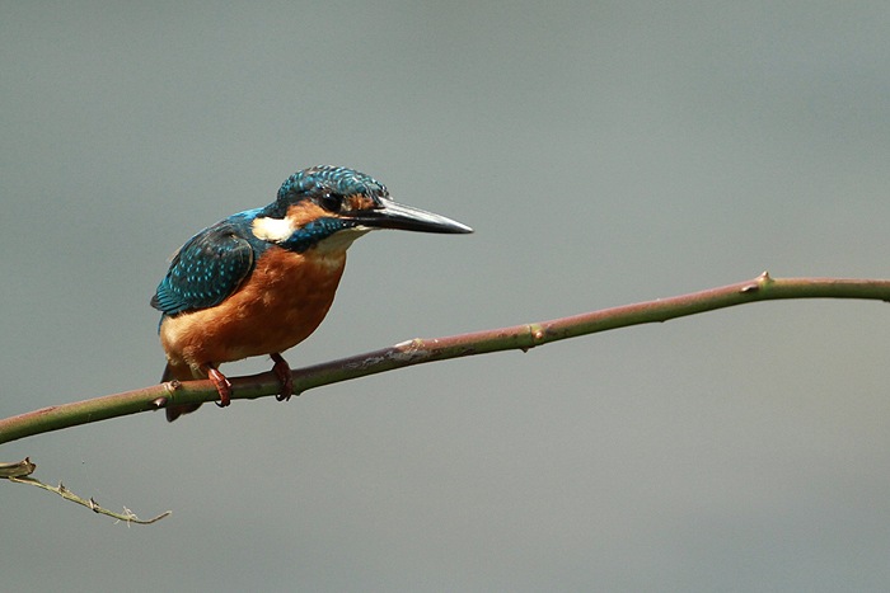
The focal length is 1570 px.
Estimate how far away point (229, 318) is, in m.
0.50
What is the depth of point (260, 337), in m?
0.49
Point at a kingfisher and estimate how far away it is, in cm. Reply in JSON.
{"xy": [271, 274], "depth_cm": 48.9}
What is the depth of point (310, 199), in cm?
46.3
